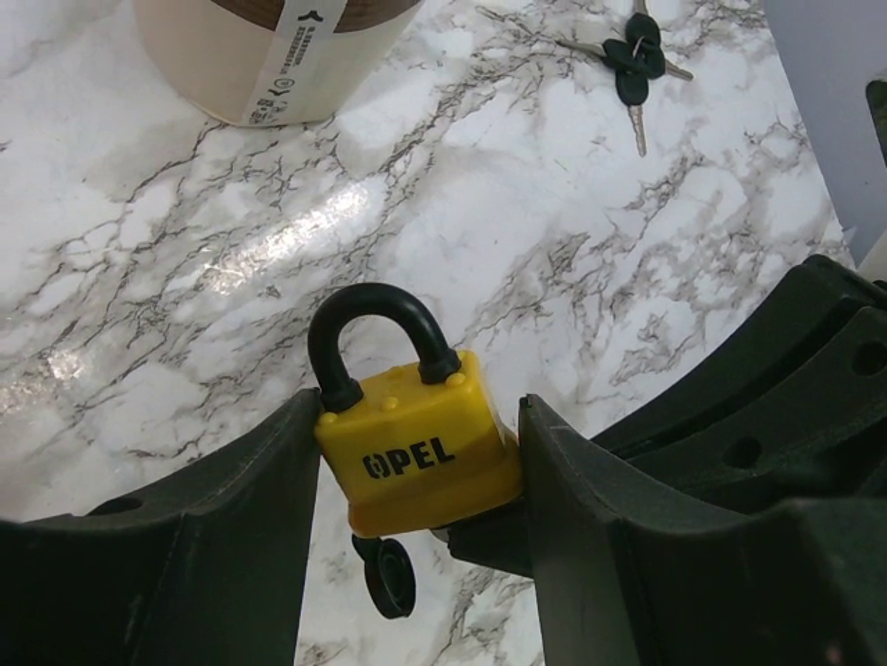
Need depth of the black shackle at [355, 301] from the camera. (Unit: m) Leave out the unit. 0.13
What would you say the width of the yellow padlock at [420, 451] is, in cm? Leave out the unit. 4
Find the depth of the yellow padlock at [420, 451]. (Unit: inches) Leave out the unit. 5
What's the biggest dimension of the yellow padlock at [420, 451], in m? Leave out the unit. 0.06
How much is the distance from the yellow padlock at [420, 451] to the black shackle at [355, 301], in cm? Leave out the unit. 4
